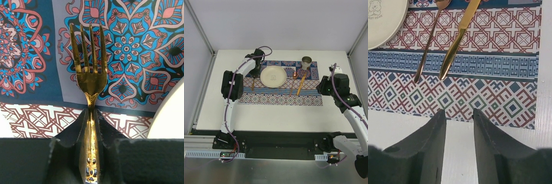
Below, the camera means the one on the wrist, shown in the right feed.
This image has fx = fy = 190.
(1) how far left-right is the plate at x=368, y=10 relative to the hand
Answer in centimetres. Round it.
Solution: 21 cm left
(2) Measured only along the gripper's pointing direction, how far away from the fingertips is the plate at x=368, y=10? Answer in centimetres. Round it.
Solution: 33 cm
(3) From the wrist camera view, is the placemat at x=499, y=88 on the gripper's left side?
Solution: no
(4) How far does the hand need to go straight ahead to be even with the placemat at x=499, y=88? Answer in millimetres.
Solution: 135 mm
